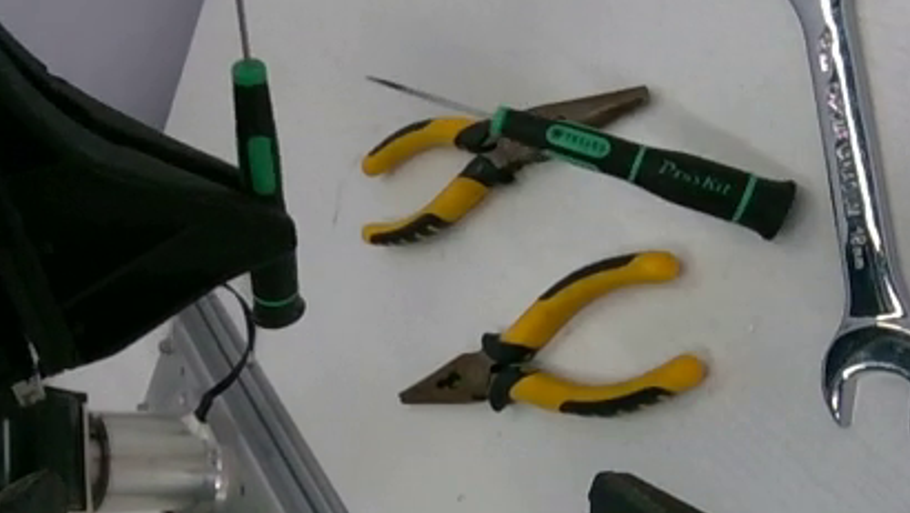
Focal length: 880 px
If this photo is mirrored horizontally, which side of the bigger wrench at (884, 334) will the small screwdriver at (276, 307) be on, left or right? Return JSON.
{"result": "right"}
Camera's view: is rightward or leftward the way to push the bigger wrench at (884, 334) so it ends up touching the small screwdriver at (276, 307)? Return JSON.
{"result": "leftward"}
